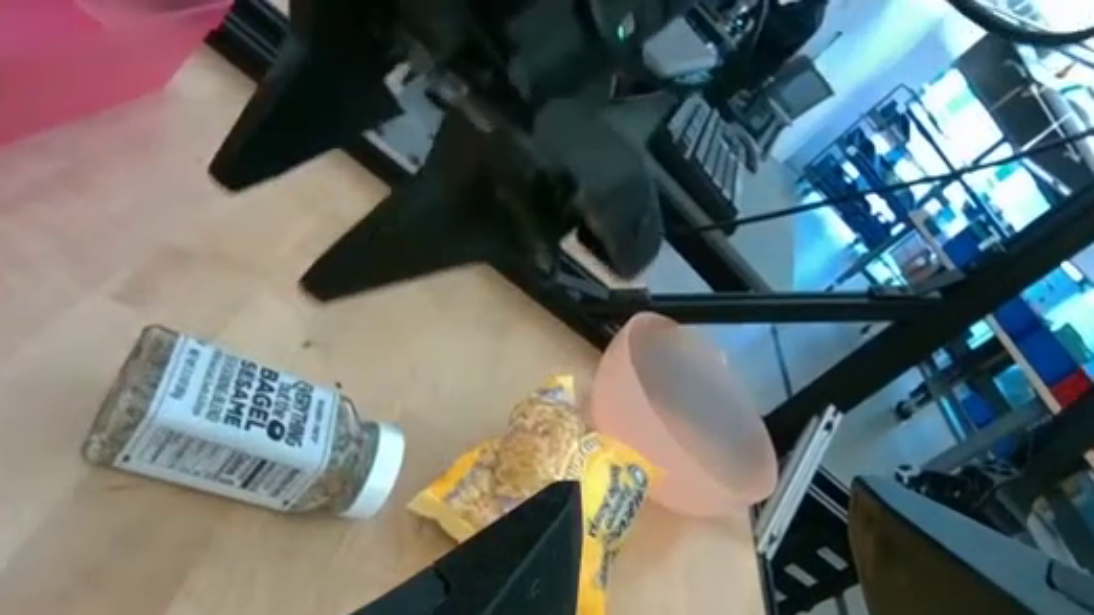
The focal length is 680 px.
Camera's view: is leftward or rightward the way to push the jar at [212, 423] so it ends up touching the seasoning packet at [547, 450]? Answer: rightward
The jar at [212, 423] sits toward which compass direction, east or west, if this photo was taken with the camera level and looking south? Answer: east
